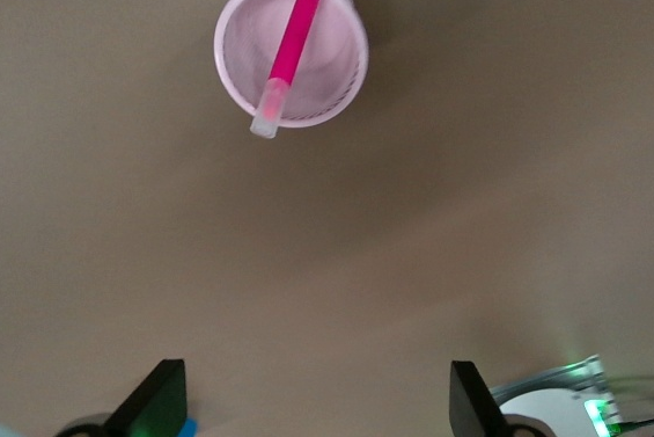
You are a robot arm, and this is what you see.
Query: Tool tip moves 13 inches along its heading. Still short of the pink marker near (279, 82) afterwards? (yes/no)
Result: no
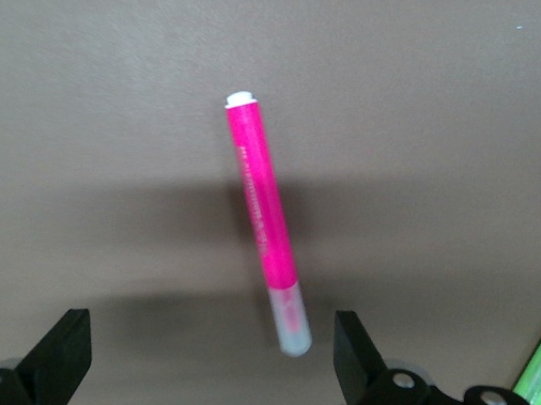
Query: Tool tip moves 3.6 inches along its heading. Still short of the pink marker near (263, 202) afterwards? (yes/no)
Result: no
